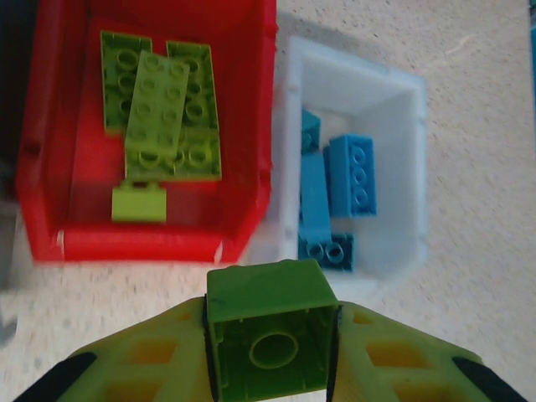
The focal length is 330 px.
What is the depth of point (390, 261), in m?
0.26
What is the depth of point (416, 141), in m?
0.24
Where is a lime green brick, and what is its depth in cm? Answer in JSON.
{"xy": [199, 109], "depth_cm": 23.0}
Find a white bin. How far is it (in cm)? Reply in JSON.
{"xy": [360, 96], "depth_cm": 26.5}
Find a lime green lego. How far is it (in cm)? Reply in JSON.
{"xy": [120, 49], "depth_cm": 21.0}
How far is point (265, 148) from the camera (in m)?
0.19
